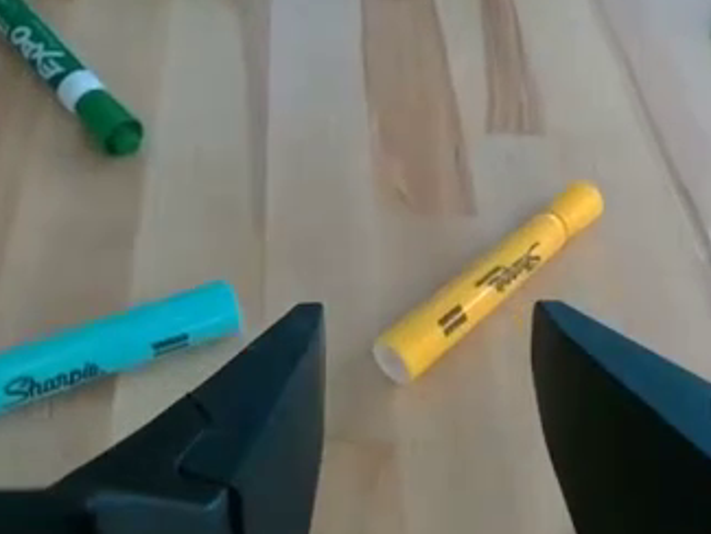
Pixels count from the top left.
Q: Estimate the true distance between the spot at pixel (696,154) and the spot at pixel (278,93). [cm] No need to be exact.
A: About 20 centimetres, straight-line.
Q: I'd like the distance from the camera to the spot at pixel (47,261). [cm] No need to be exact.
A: It's about 25 centimetres away.
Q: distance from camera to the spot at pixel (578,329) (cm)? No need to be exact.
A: Its depth is about 10 centimetres.
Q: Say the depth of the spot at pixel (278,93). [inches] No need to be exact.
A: That's 12 inches.
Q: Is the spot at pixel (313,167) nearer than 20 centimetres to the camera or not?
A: no
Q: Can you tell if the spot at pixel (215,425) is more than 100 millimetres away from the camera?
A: no
